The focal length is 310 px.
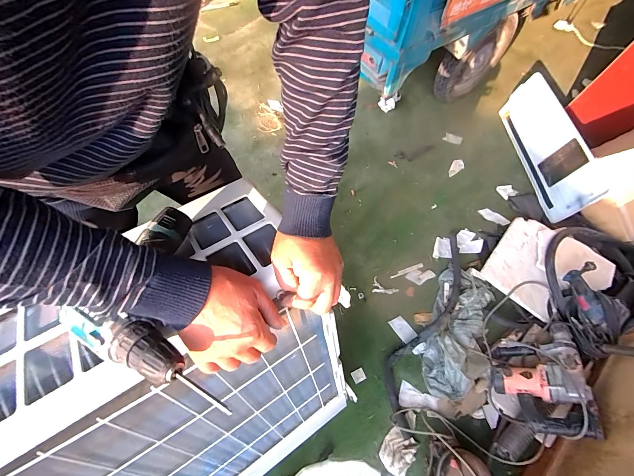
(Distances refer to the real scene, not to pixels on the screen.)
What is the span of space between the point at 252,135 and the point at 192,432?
137.3 centimetres

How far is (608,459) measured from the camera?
2.596 ft

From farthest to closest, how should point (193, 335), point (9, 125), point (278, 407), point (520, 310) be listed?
point (520, 310) → point (278, 407) → point (193, 335) → point (9, 125)

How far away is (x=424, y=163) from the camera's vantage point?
5.287 ft

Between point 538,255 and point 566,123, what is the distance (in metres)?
0.707

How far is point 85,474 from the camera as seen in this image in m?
0.425

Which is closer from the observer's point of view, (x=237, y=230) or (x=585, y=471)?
(x=237, y=230)

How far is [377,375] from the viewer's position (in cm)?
112.4

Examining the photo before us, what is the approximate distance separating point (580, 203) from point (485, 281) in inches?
23.86

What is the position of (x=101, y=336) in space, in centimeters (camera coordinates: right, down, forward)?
(-22.2, 10.2, 31.7)

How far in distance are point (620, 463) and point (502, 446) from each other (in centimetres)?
26.7

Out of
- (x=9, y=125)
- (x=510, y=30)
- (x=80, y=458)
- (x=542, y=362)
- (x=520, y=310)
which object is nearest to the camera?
(x=9, y=125)

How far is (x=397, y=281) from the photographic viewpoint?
128.1 cm

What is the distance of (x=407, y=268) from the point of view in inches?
51.46

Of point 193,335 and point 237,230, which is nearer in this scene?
point 193,335

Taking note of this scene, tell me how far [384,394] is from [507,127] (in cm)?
161.1

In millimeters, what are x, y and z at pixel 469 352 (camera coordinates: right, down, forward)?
(540, 403, 1087)

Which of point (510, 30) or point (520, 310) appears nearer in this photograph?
point (520, 310)

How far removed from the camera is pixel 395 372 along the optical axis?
111.8 centimetres

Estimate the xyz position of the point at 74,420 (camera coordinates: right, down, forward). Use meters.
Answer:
(-0.281, 0.212, 0.356)

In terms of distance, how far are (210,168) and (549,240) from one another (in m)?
1.362

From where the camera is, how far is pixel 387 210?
1449 millimetres

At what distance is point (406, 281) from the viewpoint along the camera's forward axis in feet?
4.210
